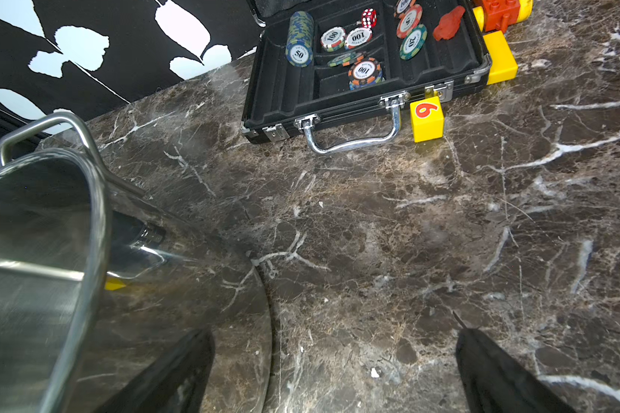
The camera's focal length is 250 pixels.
The camera sees the yellow cube at a depth of 24 cm.
The yellow cube is approximately 3 cm in width.
